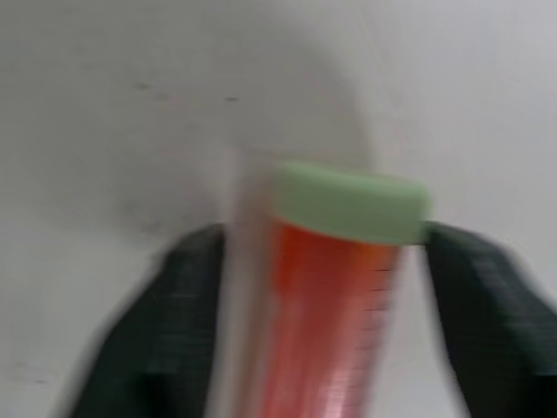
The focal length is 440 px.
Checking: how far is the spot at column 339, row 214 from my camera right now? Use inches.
3.8 in

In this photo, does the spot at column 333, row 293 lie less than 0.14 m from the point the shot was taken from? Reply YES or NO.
YES

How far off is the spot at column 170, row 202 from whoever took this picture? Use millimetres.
106 mm

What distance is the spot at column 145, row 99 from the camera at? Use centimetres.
10.1 cm

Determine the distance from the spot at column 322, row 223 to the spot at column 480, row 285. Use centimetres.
3.6 cm

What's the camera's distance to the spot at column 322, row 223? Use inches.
3.9 in

